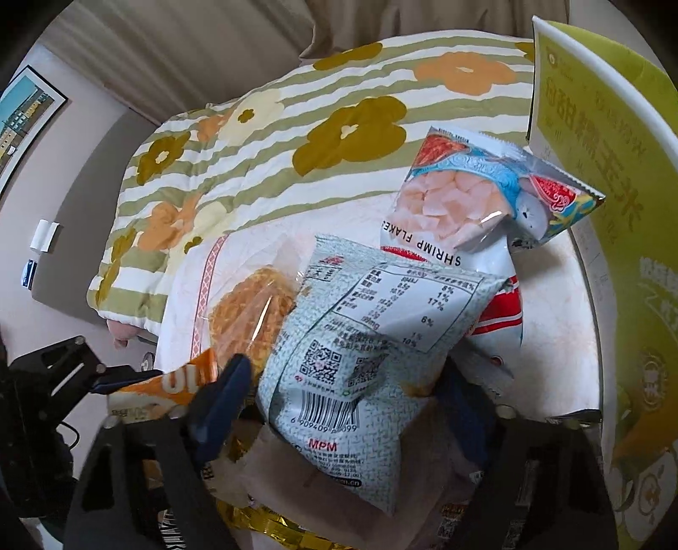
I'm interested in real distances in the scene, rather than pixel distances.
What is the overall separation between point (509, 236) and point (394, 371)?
7.0 centimetres

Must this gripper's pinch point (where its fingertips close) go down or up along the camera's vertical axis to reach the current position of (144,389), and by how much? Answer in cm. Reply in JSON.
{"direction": "down", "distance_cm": 2.3}

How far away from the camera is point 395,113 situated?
0.484 m

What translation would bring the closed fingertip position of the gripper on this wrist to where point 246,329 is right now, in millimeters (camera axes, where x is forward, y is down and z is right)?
(43, -8, -67)

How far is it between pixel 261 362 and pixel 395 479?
0.114m

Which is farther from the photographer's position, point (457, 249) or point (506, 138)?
point (506, 138)

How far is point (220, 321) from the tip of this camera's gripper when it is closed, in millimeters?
113

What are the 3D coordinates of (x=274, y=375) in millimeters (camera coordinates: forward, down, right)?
(94, 33, -25)

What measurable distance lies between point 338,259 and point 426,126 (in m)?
0.499

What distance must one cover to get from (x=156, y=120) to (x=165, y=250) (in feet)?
3.528

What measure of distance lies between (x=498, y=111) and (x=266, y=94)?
29.94 inches

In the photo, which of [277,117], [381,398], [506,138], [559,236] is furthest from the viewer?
[277,117]

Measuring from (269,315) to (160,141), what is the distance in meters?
1.233

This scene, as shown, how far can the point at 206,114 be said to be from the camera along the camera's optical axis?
2.974 feet

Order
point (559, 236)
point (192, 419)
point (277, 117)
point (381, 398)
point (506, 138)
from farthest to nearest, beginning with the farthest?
point (277, 117)
point (506, 138)
point (559, 236)
point (381, 398)
point (192, 419)

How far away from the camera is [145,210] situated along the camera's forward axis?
0.684 meters

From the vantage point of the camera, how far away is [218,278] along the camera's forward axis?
24.2cm

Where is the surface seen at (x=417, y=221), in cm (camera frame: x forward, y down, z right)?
(10.8, -3.0, 3.4)

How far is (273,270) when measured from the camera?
0.190m

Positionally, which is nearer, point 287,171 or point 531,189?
point 531,189

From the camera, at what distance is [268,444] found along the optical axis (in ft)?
0.366

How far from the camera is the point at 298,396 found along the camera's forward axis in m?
0.089

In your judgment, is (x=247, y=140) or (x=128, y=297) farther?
(x=247, y=140)

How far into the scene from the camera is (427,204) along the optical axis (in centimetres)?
10.5

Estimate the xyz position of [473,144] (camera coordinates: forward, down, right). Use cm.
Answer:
(9.9, -7.1, 6.5)

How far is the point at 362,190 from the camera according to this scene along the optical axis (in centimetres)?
43.0

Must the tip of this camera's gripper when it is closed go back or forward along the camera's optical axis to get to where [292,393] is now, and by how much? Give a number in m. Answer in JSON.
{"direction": "back", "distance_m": 0.039}
